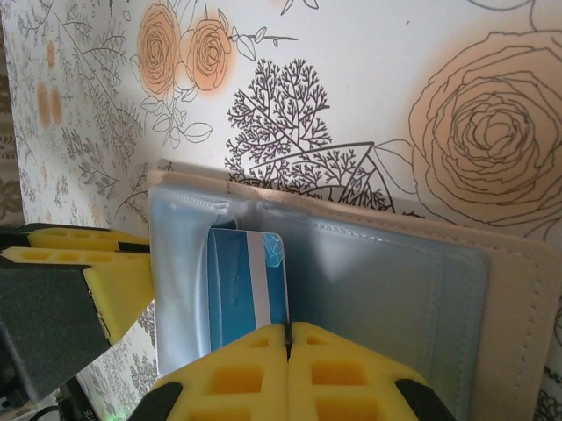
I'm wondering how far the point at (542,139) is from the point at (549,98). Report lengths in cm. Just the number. 0.8
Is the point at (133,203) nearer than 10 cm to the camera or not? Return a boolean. False
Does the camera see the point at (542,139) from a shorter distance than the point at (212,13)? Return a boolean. True
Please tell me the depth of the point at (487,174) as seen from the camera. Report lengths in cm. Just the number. 7.2
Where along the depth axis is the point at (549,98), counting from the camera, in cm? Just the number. 6.4
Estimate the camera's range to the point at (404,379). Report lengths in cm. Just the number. 6.2
